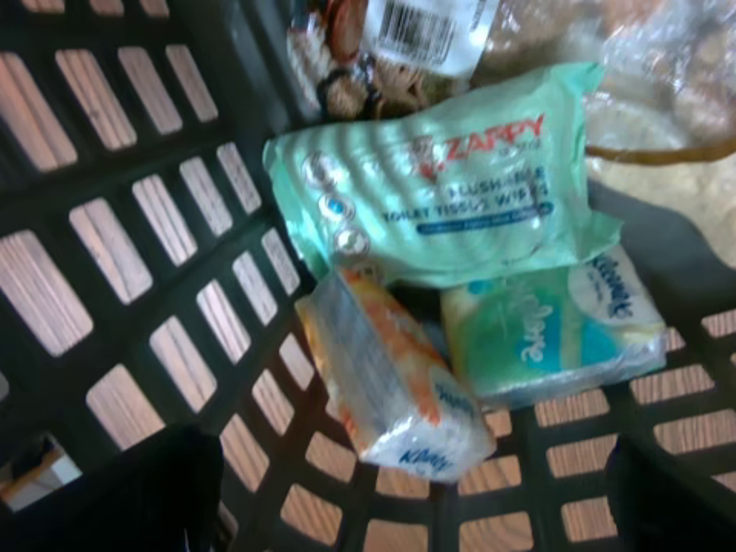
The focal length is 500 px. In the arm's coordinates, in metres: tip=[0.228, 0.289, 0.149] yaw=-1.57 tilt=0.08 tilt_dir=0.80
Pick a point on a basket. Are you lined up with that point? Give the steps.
Basket: pixel (82, 330)
Going straight down, the gripper lands at: (424, 260)
Gap right in the image ~ -0.074 m
Gap up in the image ~ 0.014 m, after correcting for the viewing angle (in raw pixels, the point is below the landing spot)
Image right, in the arm's axes = (cos(yaw), sin(yaw)) = (cos(-1.57), sin(-1.57)) = (0.001, -1.000)
Image up, in the arm's axes = (-sin(yaw), cos(yaw)) = (1.000, 0.001)
Move = gap right * image right + gap up * image up = -0.074 * (0.001, -1.000) + 0.014 * (1.000, 0.001) = (0.014, 0.074) m
Target = tip + move = (0.228, 0.289) + (0.014, 0.074) = (0.242, 0.363) m
Distance to move = sqrt(0.014**2 + 0.074**2) = 0.075 m
Lined up (within 0.02 m)? 0.075 >= 0.02, so no
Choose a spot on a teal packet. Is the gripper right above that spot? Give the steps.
Teal packet: pixel (433, 198)
Going straight down, the gripper lands at: (424, 260)
Gap right in the image ~ 0.003 m
Gap up in the image ~ 0.026 m
Image right, in the arm's axes = (cos(yaw), sin(yaw)) = (cos(-1.57), sin(-1.57)) = (0.001, -1.000)
Image up, in the arm's axes = (-sin(yaw), cos(yaw)) = (1.000, 0.001)
Move = gap right * image right + gap up * image up = 0.003 * (0.001, -1.000) + 0.026 * (1.000, 0.001) = (0.026, -0.003) m
Target = tip + move = (0.228, 0.289) + (0.026, -0.003) = (0.254, 0.286) m
Distance to move = sqrt(0.026**2 + (-0.003)**2) = 0.026 m
Lined up (within 0.02 m)? 0.026 >= 0.02, so no
